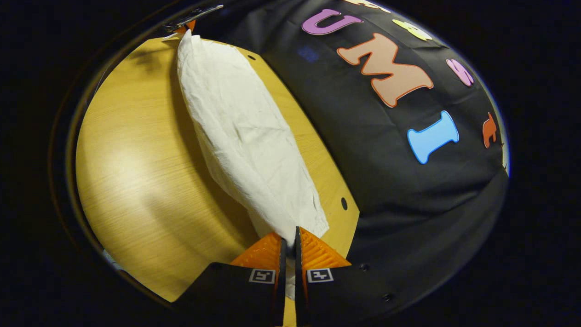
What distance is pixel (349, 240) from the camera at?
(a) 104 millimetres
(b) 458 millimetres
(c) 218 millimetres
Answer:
(b) 458 millimetres
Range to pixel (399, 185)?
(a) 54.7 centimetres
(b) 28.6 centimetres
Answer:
(a) 54.7 centimetres
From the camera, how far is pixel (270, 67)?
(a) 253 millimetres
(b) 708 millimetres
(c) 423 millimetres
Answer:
(b) 708 millimetres
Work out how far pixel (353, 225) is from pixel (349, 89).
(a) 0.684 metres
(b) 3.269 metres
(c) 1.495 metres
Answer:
(a) 0.684 metres
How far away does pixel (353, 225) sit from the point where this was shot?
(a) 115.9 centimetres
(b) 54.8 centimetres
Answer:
(b) 54.8 centimetres
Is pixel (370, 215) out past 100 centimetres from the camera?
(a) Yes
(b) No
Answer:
(b) No
